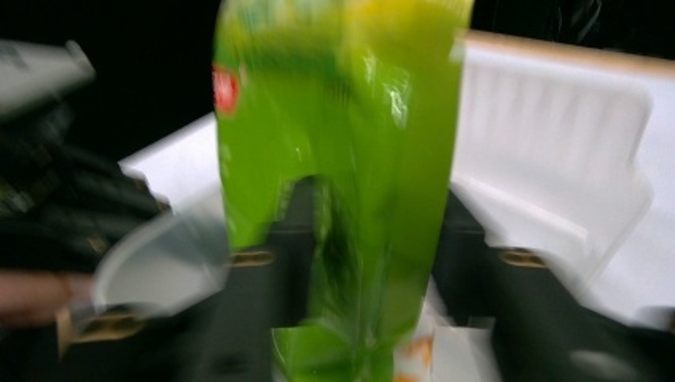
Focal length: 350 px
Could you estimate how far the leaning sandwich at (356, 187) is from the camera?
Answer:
Can't see any leaning sandwich
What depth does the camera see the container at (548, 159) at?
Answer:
About 20.8 cm
